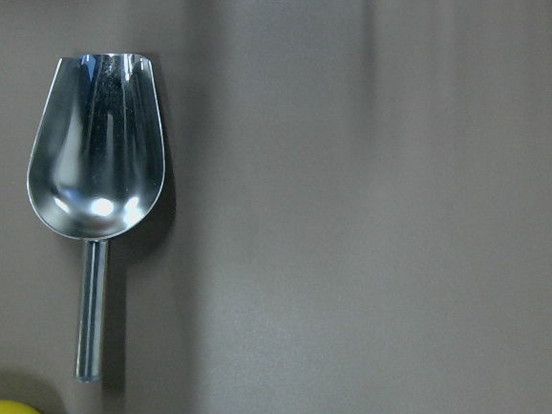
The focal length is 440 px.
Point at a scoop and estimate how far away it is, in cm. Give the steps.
Pixel: (95, 172)
Opposite edges: (28, 193), (135, 225)
Apparent size = √((135 - 28)² + (225 - 193)²) = 112 px
Actual size ≈ 7.7 cm
Depth = focal length × actual size / apparent size = 440 × 7.7 / 112 = 30.2 cm
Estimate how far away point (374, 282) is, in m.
0.352
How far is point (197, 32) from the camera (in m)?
0.352
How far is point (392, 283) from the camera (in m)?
0.352
